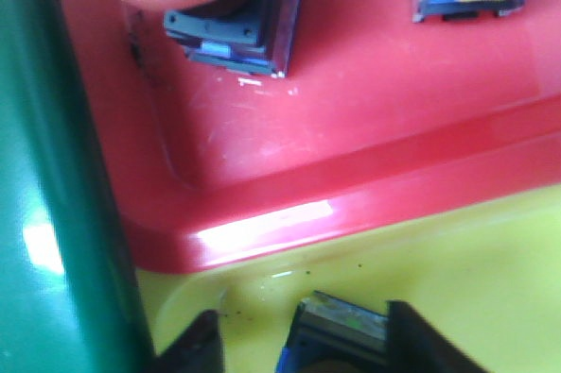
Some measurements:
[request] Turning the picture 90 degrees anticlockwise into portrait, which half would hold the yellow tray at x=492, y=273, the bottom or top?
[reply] top
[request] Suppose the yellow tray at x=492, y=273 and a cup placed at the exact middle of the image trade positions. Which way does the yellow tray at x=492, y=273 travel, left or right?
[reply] left
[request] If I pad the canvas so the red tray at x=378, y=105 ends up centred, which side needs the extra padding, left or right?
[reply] right
